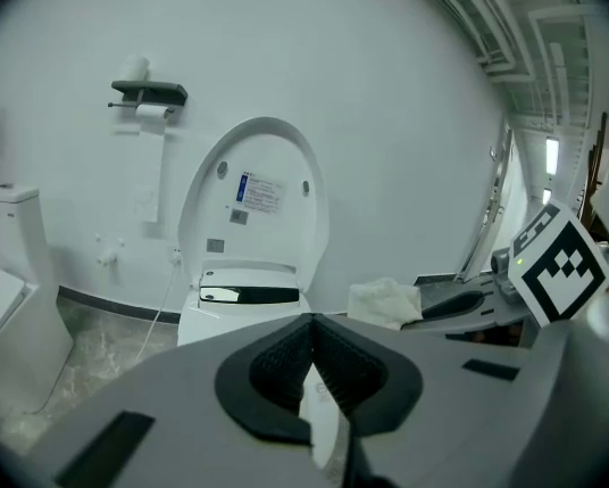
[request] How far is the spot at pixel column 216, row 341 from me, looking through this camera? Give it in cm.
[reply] That's 7.3 cm.
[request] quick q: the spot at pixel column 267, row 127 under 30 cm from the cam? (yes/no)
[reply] No
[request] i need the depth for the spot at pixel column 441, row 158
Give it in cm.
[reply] Somewhere near 87.0 cm.
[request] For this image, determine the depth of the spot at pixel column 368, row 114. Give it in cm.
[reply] Looks like 63.5 cm.
